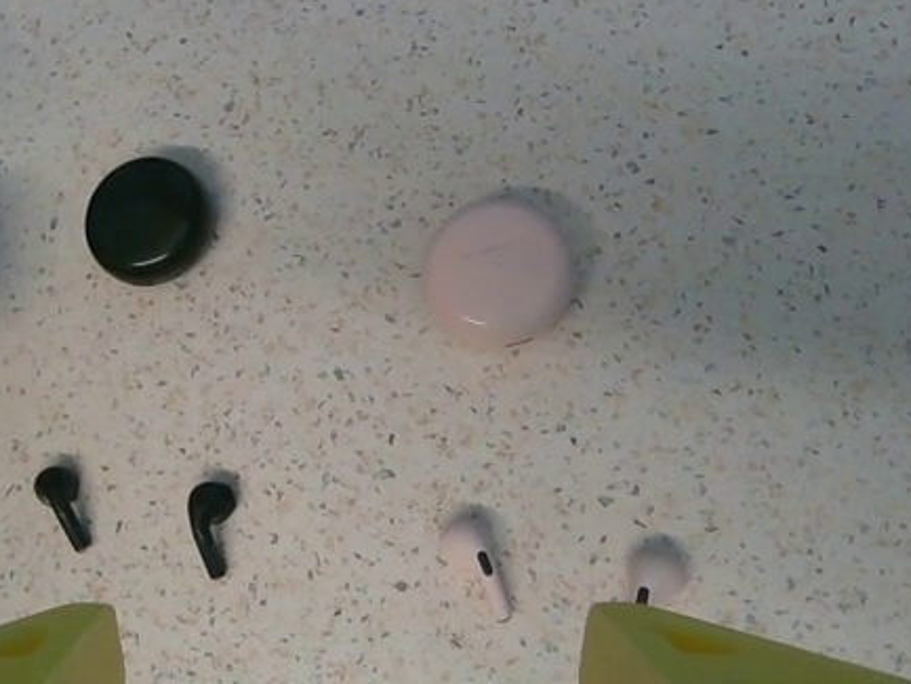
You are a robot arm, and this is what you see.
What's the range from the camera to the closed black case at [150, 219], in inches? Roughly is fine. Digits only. 12
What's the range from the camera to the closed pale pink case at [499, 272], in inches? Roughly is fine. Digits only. 10
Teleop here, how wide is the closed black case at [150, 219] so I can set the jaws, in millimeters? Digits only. 48
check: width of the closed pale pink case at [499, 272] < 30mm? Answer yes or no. no
